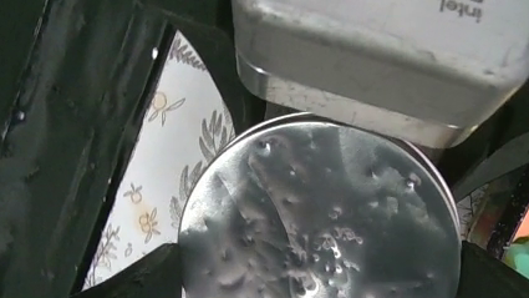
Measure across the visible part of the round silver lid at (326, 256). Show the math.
True size ≈ 8.1 cm
Edge pixels: (183, 215), (455, 293)
Size in pixels = √((455 − 183)² + (293 − 215)²) = 283 px
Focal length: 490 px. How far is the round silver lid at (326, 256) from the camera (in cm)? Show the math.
Distance from the camera = focal length × true size ÷ size in pixels = 490 × 8.1 ÷ 283 = 14.0 cm
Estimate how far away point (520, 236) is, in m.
0.22
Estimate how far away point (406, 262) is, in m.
0.14
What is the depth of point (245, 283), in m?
0.14
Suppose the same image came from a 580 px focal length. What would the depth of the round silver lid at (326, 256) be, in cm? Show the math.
Distance from the camera = focal length × true size ÷ size in pixels = 580 × 8.1 ÷ 283 = 16.6 cm
